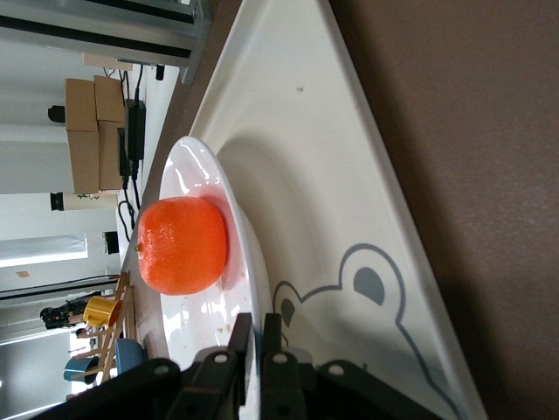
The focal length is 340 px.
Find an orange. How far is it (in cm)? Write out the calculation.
Location: (181, 248)
Edges: (182, 197), (182, 294)
Apparent size = 294 − 197 = 97 px
Actual size ≈ 6.5 cm
Depth = focal length × actual size ÷ apparent size = 340 × 6.5 ÷ 97 = 22.8 cm
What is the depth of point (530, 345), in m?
0.09
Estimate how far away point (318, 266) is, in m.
0.16
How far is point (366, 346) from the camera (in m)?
0.14
